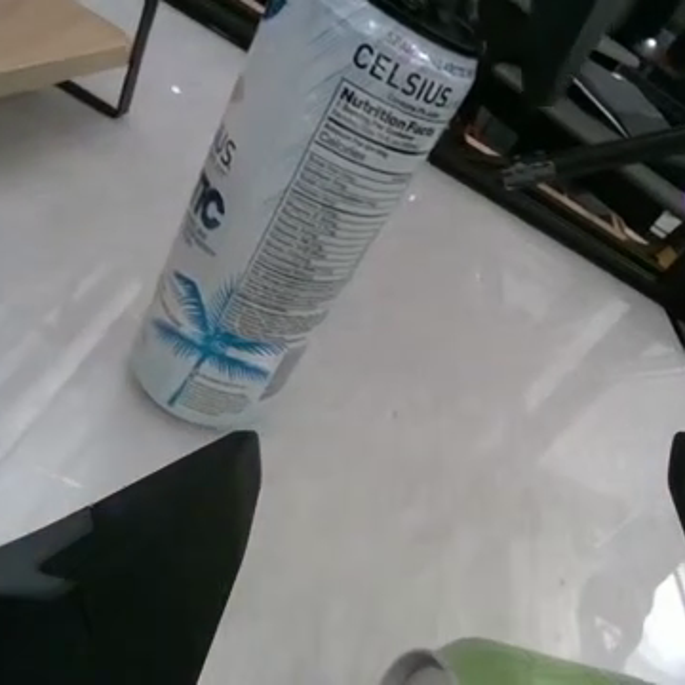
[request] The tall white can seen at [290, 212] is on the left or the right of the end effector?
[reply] Should be left.
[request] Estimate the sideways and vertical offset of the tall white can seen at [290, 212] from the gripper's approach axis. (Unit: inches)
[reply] The alignment correction needed for the tall white can seen at [290, 212] in the end effector's frame is 1.6in left and 1.3in up.
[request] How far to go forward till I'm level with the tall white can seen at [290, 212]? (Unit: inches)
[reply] The tall white can seen at [290, 212] is 2.7in ahead.
